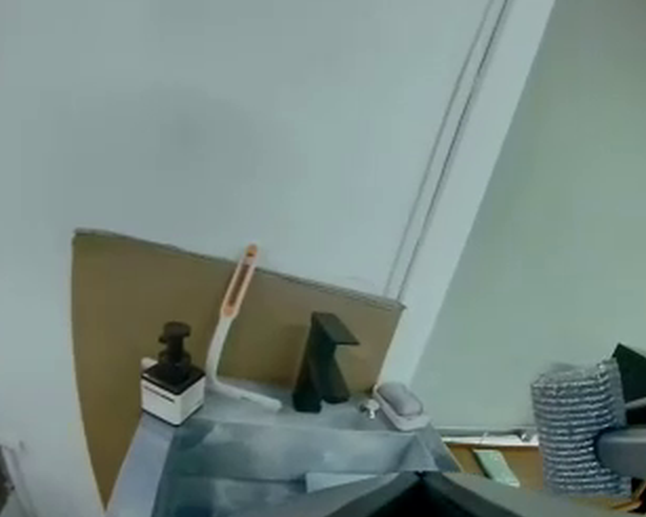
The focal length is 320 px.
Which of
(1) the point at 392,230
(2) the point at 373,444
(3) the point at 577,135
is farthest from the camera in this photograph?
(3) the point at 577,135

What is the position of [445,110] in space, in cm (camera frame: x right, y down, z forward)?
(22.0, -29.7, 57.4)

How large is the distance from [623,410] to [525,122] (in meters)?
0.863

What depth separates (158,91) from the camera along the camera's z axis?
20.17 inches

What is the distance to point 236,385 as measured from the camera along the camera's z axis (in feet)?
1.840

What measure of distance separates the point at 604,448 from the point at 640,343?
1755 millimetres

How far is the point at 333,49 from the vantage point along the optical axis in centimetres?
53.2

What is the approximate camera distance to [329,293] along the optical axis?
1.929ft

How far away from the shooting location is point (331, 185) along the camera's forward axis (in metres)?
0.580

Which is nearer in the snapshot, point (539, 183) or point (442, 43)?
point (442, 43)

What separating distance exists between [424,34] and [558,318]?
1.002 m

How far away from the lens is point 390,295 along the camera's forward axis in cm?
63.1

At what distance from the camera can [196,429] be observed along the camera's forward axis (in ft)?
1.495

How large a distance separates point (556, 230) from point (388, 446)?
32.91 inches

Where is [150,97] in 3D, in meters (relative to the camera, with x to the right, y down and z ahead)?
(-0.291, -0.268, 0.512)

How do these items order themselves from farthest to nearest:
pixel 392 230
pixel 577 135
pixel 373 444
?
pixel 577 135
pixel 392 230
pixel 373 444

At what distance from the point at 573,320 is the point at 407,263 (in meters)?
0.857

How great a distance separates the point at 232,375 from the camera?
0.594 m

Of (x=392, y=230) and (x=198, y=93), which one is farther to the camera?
(x=392, y=230)

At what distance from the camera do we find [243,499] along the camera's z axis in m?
0.446

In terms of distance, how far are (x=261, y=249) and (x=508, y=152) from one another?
677mm

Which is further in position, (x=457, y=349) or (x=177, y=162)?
(x=457, y=349)

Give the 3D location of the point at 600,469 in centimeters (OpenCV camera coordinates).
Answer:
(16.1, 12.4, 11.4)
